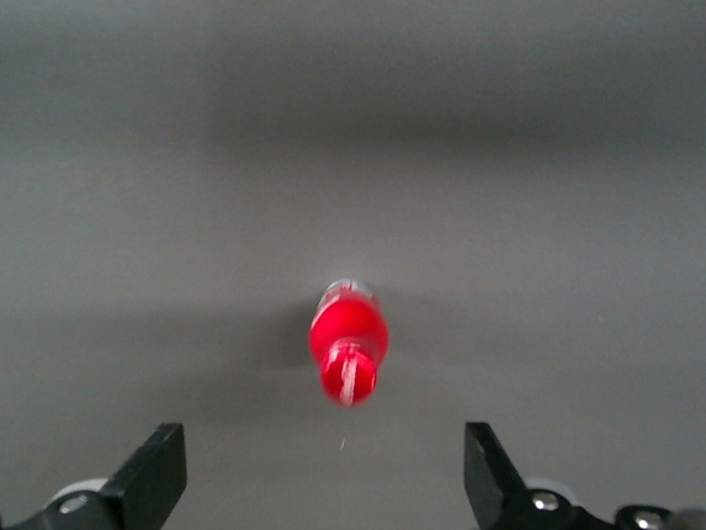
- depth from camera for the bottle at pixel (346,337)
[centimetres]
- 26.5 cm
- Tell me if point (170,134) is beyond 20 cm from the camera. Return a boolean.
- True
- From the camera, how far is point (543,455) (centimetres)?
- 42.6 cm
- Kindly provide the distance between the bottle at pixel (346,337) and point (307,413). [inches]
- 7.0 in
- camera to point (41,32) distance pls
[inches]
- 14.8 in
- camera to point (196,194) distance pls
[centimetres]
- 39.2 cm
